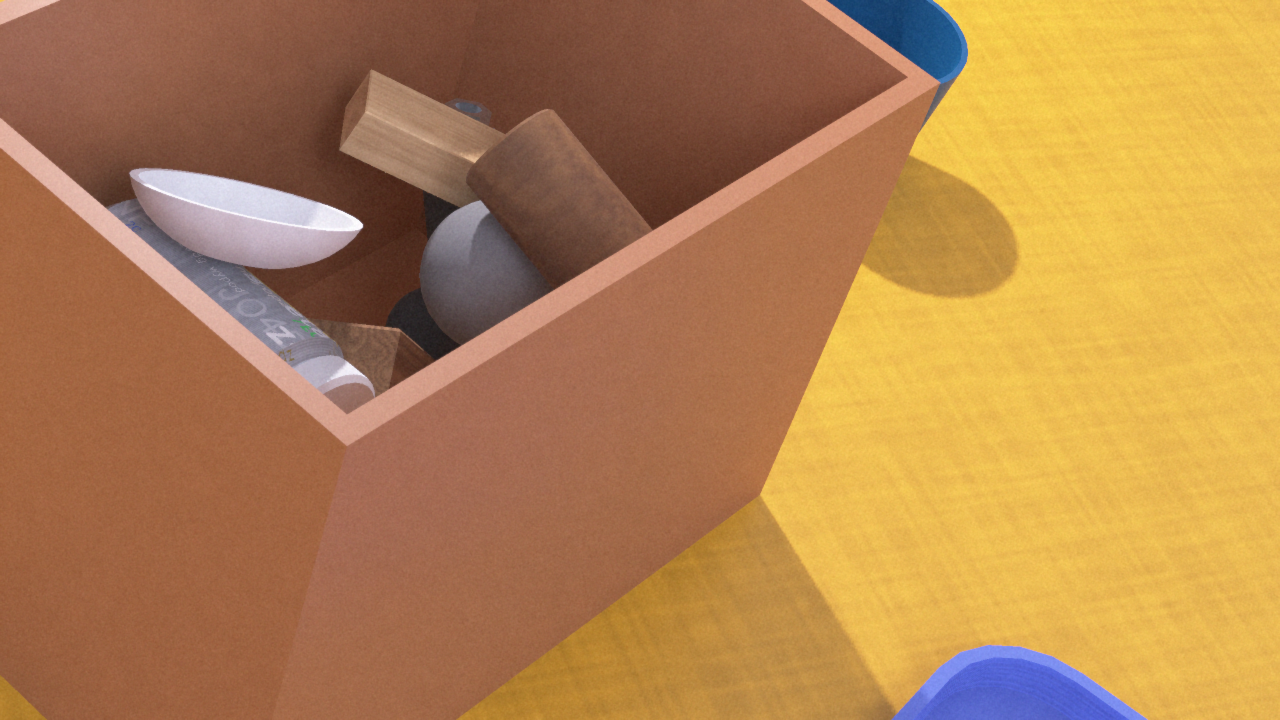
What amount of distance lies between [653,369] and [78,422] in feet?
0.632

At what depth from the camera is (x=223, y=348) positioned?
75.1 cm

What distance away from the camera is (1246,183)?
132.9 centimetres

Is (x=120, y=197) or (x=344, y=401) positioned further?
(x=120, y=197)

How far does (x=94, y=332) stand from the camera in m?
0.790

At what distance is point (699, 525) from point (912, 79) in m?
0.211

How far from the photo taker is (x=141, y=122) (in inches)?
36.11

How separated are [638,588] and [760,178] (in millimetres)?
221

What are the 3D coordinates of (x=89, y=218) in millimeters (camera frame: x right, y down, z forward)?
(-161, -41, 770)

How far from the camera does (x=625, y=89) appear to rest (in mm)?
1021

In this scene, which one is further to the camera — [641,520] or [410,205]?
[410,205]

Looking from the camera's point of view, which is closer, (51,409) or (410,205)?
(51,409)

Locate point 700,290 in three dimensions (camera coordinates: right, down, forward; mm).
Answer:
(20, -23, 875)

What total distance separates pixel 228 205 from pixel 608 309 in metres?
0.168

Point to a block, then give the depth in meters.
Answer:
(414, 138), 0.960 meters

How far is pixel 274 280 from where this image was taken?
106.5 centimetres

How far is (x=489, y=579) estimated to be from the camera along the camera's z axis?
891 millimetres

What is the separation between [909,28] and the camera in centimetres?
123.7
